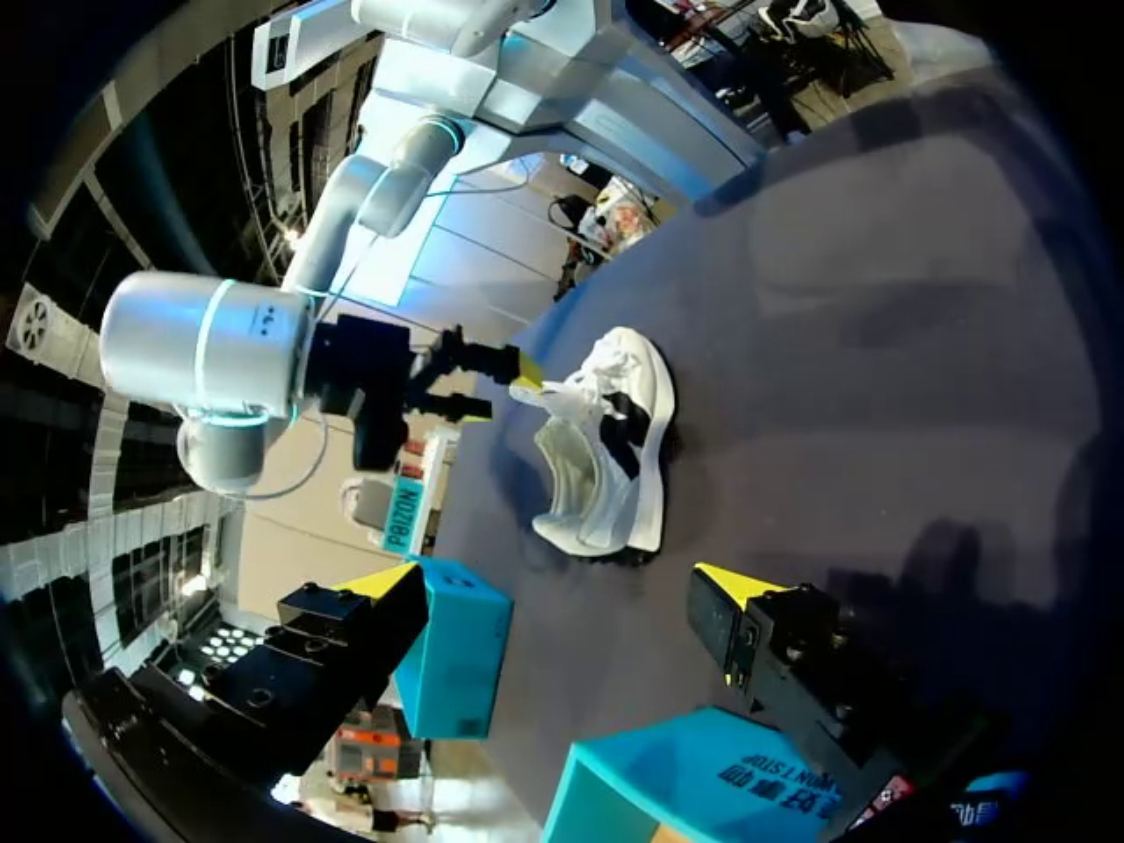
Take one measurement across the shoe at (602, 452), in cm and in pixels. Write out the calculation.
True span ≈ 21.2 cm
Edges: (587, 356), (618, 550)
Span in the image = √((618 − 587)² + (550 − 356)²) = 196 px
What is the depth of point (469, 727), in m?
0.49
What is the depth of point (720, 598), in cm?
8.2
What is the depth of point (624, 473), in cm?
35.8
